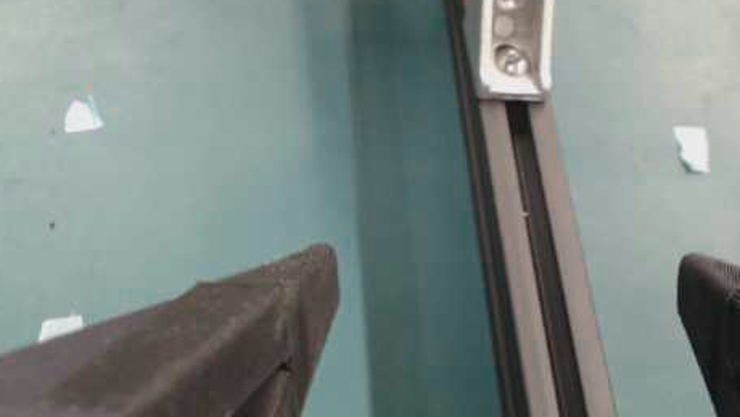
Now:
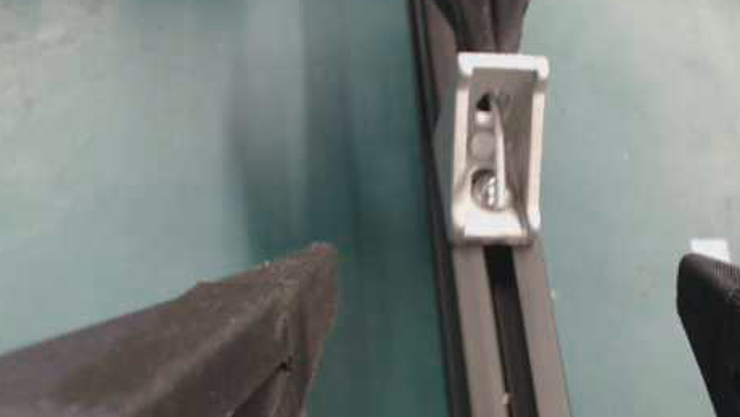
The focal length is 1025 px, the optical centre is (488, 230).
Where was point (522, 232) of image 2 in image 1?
[536, 92]
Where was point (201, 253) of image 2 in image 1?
[269, 124]
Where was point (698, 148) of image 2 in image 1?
[682, 58]
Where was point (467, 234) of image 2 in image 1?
[491, 90]
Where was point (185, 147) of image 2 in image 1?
[252, 43]
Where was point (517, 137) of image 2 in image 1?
[531, 21]
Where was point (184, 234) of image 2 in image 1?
[254, 109]
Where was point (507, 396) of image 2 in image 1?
[526, 213]
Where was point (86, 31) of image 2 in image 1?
out of view
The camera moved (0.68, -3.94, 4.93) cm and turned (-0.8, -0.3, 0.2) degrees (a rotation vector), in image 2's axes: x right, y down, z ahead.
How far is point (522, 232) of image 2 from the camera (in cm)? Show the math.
Same point in image 1: (536, 92)
Lens distortion: small
Without the rotation = (536, 92) rotated by (0.8, 0.3, -0.2) degrees = (541, 77)
Shift in y = 77 - 232 = -155 px
Pixels from centre = 77 - 230 = -153 px
Depth = (focal length * move down - pixels from centre * move ahead) / shift = (1025 * (-3.94) - (-153) * 4.93) / (-155) = (-4038.5 - (-754.29)) / (-155) = -3284.21 / (-155) = 21.2 cm
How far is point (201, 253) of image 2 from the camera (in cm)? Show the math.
Same point in image 1: (269, 124)
Lens distortion: small
Without the rotation = (269, 124) rotated by (0.8, 0.3, -0.2) degrees = (274, 110)
Shift in y = 110 - 253 = -143 px
Pixels from centre = 110 - 230 = -120 px
Depth = (focal length * move down - pixels from centre * move ahead) / shift = (1025 * (-3.94) - (-120) * 4.93) / (-143) = (-4038.5 - (-591.6)) / (-143) = -3446.9 / (-143) = 24.1 cm
